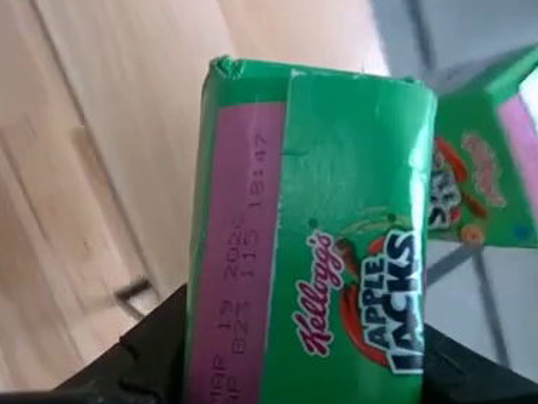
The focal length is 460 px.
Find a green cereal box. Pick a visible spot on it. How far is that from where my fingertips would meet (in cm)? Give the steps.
Where the fingertips would meet: pixel (275, 300), depth ≈ 10.9 cm
Green cereal box: pixel (314, 251), depth ≈ 6.8 cm
Forward = object depth - fingertip depth = 6.8 - 10.9 = -4.1 cm
Right of the fingertips ≈ 0.2 cm
Down from the fingertips ≈ -1.4 cm
Straight-line distance = √(forward² + right² + down²) = √((-4.1)² + 0.2² + (-1.4)²) = 4.3 cm
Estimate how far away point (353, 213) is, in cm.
6.8
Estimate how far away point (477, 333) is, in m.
1.972
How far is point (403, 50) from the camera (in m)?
1.674
